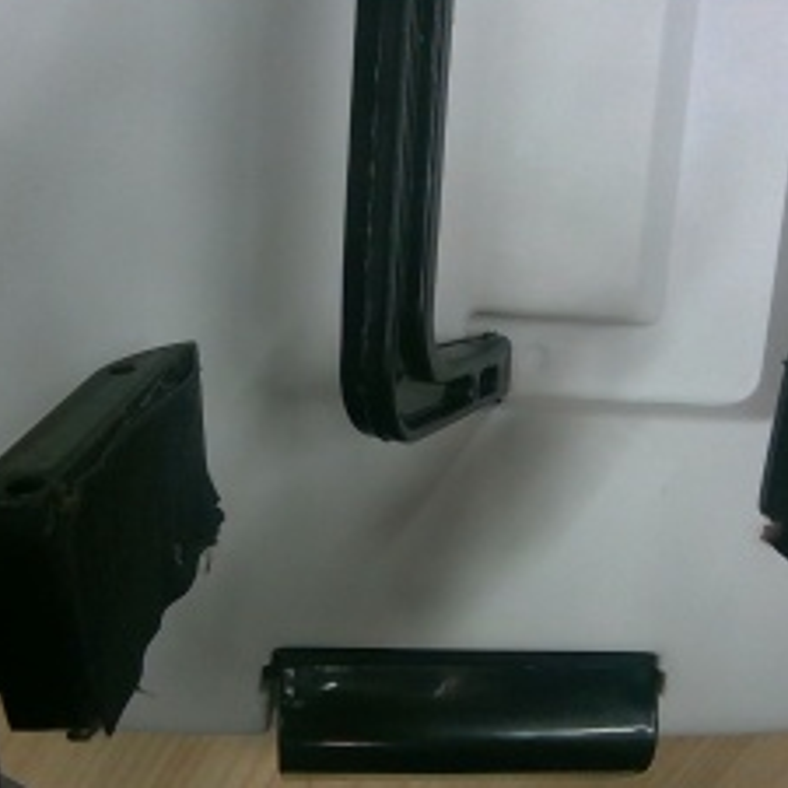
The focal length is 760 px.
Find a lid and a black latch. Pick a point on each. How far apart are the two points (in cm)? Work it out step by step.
Lid: at (110, 159), depth ~ 11.6 cm
Black latch: at (464, 712), depth ~ 13.1 cm
Offset in the image plane ~ 10.7 cm
Depth offset = 13.1 - 11.6 = 1.5 cm
Total distance = sqrt(offset in the image plane**2 + depth offset**2) = sqrt(10.7**2 + 1.5**2) = 10.8 cm
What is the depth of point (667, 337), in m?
0.132
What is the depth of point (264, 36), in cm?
11.5
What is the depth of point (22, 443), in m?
0.074
